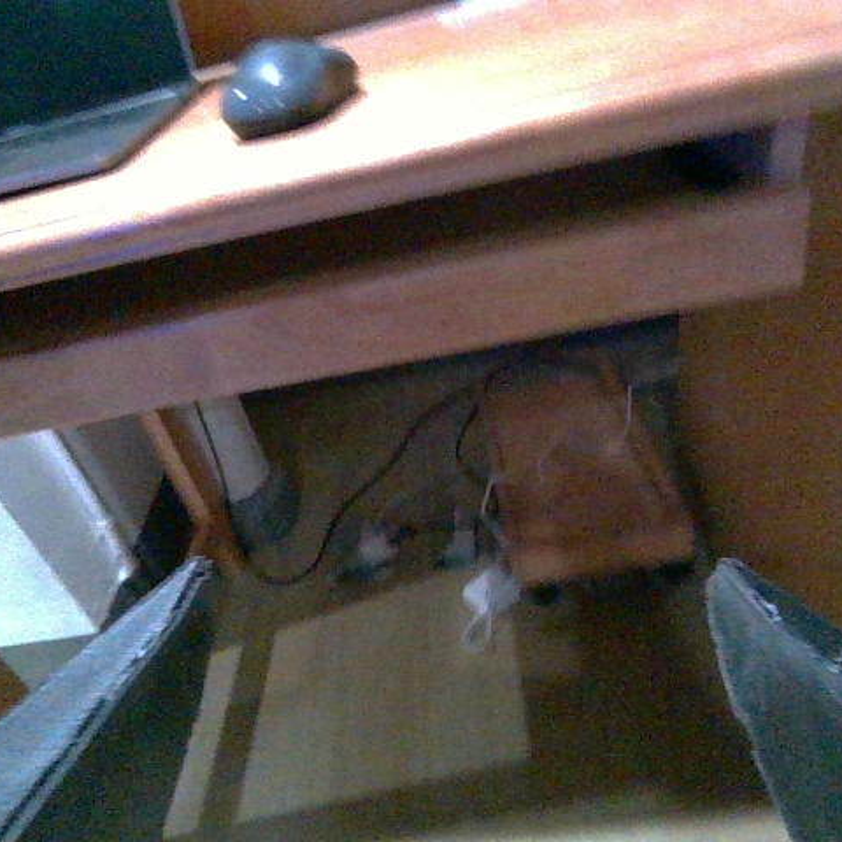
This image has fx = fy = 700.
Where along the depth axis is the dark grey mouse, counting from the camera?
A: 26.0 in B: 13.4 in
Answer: B: 13.4 in
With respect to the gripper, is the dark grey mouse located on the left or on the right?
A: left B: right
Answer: A: left
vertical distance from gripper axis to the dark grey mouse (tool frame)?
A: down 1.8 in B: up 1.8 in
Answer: B: up 1.8 in
